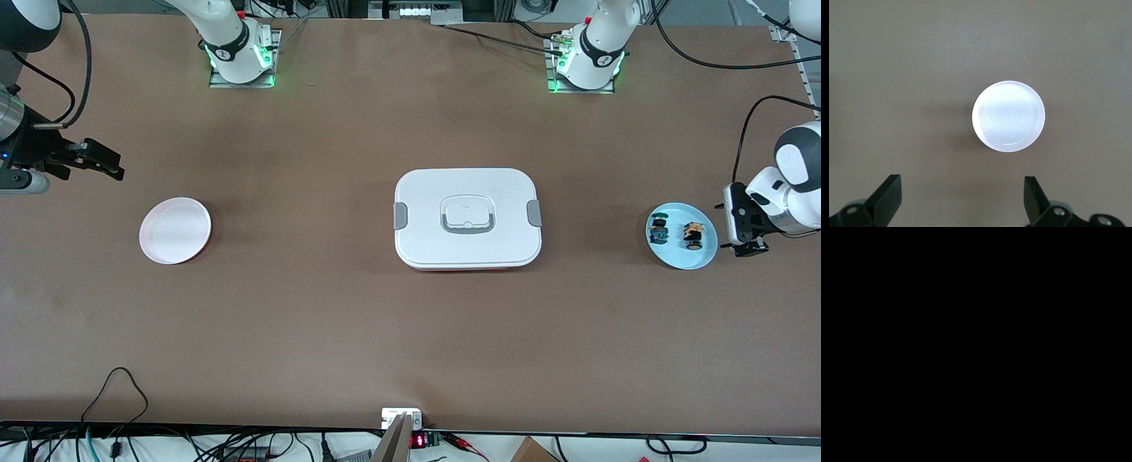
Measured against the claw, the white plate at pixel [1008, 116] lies right.
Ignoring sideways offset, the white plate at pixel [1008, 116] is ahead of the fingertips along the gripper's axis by 384 millimeters.
